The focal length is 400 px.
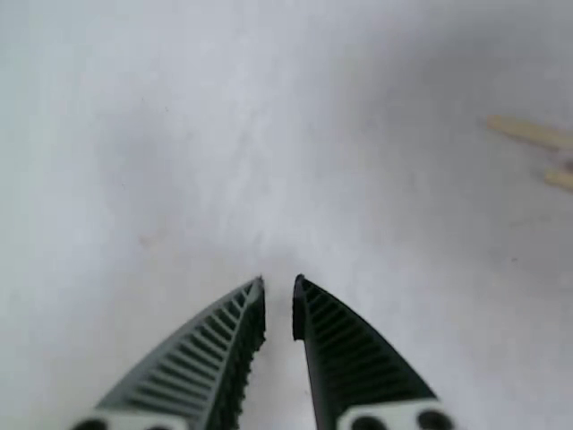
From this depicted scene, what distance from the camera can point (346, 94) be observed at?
0.545 ft

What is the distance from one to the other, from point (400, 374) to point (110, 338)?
12.6 centimetres

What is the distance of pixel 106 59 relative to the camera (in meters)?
0.202

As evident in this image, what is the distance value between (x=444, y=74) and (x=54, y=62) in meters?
0.191

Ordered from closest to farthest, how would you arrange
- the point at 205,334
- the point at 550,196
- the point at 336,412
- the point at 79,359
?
1. the point at 336,412
2. the point at 205,334
3. the point at 550,196
4. the point at 79,359

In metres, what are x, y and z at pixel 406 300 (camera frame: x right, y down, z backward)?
(0.042, 0.030, -0.142)

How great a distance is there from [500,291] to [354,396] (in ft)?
0.260

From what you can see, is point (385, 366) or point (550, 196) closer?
point (385, 366)

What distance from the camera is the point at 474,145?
0.149m

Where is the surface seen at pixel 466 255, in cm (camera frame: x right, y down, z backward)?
(6.3, 1.4, -14.1)

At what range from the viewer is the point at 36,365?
0.171 meters

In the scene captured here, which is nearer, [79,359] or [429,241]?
[429,241]

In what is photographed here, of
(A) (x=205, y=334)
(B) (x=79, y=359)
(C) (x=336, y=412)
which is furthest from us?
(B) (x=79, y=359)

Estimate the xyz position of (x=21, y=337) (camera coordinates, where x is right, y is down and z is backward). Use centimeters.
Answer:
(-11.5, 5.3, -17.6)

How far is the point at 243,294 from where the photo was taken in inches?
4.75

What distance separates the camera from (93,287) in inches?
6.83

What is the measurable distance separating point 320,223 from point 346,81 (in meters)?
0.060

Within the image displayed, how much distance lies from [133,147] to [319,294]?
0.118 metres

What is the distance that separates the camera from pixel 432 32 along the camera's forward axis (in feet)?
0.534

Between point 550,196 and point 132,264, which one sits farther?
point 132,264

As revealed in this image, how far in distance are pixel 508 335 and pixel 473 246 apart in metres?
0.030

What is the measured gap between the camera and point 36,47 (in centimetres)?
21.6

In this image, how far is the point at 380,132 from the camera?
159 millimetres
